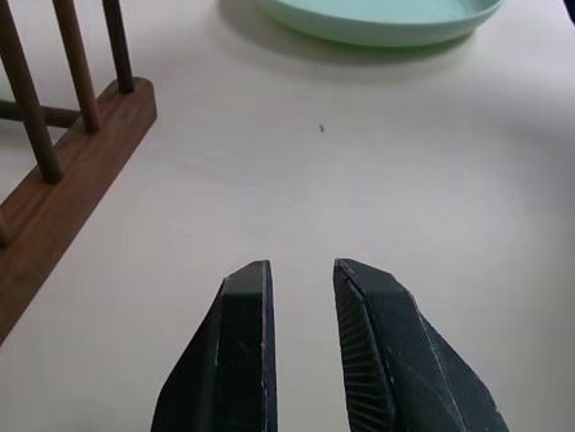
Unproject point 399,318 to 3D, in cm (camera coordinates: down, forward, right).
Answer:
(1.5, 7.4, 1.6)

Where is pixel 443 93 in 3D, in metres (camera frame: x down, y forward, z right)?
(-0.073, 0.312, 0.093)

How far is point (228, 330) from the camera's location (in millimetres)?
72

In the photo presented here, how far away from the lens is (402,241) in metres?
0.22

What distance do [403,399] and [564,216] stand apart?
0.693ft

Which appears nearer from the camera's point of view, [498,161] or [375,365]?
[375,365]

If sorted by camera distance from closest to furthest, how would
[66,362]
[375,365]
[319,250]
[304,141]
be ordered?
[375,365], [66,362], [319,250], [304,141]

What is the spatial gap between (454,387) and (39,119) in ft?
0.57

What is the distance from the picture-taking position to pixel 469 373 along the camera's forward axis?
2.67 inches

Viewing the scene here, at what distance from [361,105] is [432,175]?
2.63 inches

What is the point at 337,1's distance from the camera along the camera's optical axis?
39.7 cm

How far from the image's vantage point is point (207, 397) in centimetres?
6.3

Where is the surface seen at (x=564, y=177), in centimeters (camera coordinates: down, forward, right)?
(-1.9, 26.1, 13.7)

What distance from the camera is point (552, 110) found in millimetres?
309

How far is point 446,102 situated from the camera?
30.5 cm

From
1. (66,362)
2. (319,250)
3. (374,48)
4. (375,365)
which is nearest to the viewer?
(375,365)

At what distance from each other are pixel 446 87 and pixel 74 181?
22.5 cm

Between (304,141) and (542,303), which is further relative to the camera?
(304,141)

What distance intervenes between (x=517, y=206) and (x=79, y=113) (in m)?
0.21

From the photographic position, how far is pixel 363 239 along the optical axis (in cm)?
21.6

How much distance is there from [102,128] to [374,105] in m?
0.15

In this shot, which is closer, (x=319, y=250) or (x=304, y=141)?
(x=319, y=250)

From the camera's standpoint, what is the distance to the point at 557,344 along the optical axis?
18.6cm
